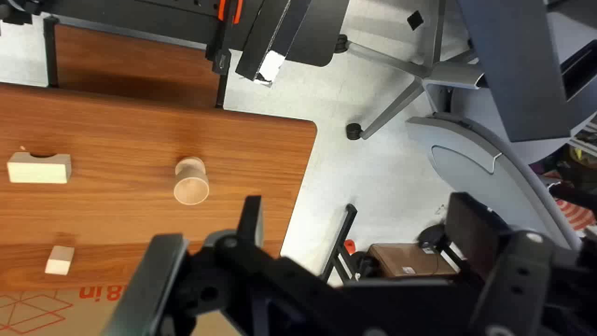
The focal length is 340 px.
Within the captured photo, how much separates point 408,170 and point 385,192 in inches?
5.45

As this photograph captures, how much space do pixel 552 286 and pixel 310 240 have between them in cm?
146.6

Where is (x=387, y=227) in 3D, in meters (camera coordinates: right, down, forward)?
(0.423, 0.283, 1.653)

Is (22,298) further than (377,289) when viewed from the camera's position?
Yes

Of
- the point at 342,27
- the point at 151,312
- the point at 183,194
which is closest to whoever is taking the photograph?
the point at 151,312

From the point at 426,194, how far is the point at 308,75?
2.800 feet

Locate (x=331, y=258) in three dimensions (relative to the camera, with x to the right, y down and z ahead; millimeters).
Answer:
(145, 406, 1564)

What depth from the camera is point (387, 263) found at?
1.591 metres

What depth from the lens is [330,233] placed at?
1.563m

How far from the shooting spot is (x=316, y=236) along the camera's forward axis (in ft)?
5.087

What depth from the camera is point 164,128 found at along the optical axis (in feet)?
1.581

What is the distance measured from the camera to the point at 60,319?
0.525 metres

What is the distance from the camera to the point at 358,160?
1.393m

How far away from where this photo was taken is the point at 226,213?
1.911ft

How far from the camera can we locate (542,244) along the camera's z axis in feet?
0.372

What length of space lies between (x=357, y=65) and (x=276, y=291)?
46.63 inches

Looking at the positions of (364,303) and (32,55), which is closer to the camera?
(364,303)

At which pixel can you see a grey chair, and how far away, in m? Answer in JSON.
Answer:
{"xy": [467, 154], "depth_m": 0.716}
